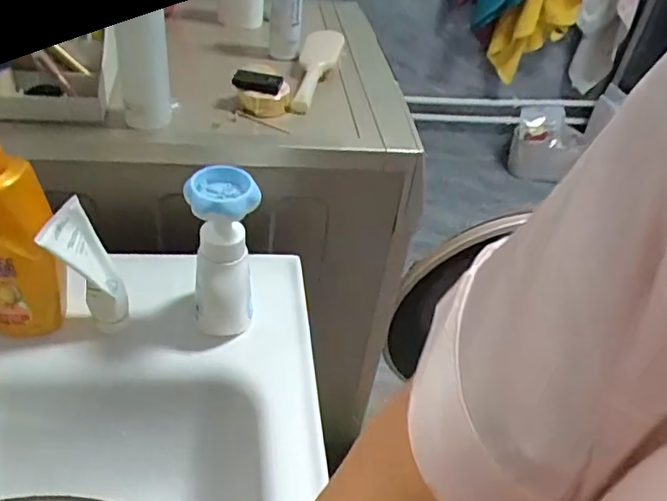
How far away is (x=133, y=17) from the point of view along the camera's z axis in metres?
0.599

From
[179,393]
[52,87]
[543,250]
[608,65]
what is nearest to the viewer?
[543,250]

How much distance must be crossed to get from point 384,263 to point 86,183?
0.461 m

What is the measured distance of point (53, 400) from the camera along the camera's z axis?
581 mm

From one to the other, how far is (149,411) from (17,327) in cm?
16.3

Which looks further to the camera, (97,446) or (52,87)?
(52,87)

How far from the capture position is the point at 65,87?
2.275 feet

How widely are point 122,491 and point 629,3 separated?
74.91 inches

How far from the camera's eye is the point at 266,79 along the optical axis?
73.0 cm

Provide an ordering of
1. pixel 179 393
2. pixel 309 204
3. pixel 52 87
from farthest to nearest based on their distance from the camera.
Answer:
pixel 309 204, pixel 52 87, pixel 179 393

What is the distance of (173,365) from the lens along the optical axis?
0.605 meters

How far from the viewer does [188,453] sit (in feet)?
2.060

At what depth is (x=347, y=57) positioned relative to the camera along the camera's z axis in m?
0.855

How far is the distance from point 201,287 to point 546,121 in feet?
5.534

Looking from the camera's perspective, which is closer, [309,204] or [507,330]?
[507,330]

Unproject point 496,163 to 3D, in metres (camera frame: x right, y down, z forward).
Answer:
(0.551, -0.294, 2.001)

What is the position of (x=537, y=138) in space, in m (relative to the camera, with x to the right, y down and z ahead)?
(0.690, -0.381, 2.001)

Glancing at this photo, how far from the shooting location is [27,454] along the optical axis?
581 millimetres

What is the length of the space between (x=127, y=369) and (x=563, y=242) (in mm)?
500

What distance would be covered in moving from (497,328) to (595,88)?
79.00 inches

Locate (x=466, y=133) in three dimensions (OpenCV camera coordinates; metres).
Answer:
(0.424, -0.374, 1.883)

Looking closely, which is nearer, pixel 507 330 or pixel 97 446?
pixel 507 330

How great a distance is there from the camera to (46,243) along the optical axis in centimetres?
53.0
